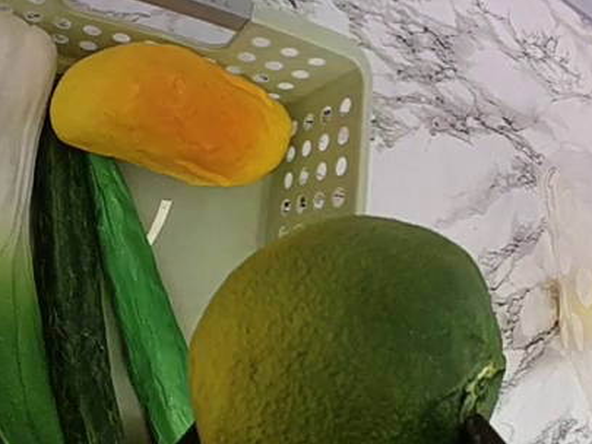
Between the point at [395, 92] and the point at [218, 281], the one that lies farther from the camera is the point at [395, 92].
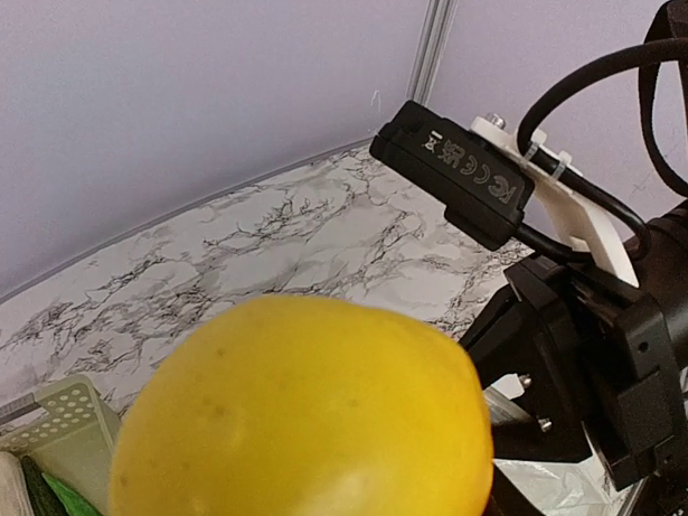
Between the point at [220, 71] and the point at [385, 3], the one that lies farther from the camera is the point at [385, 3].
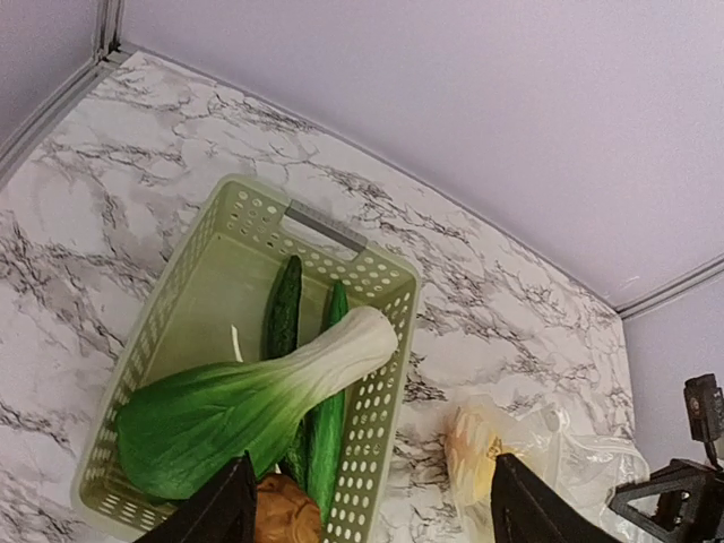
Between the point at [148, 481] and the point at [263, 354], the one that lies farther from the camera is the point at [263, 354].
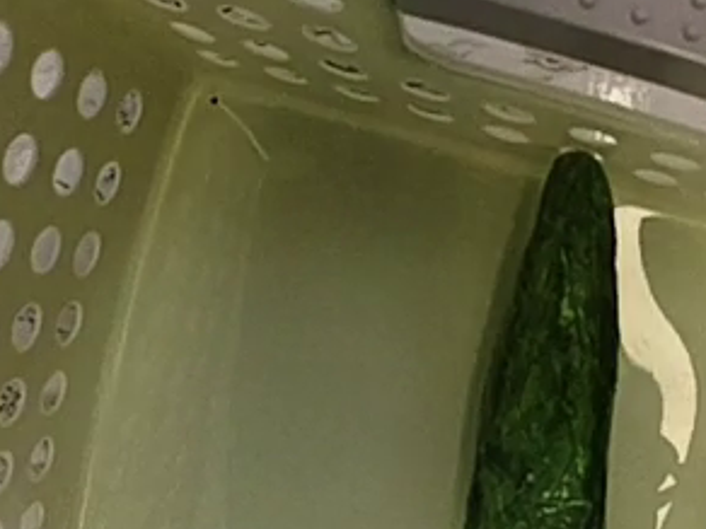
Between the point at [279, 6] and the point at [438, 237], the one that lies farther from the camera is the point at [438, 237].
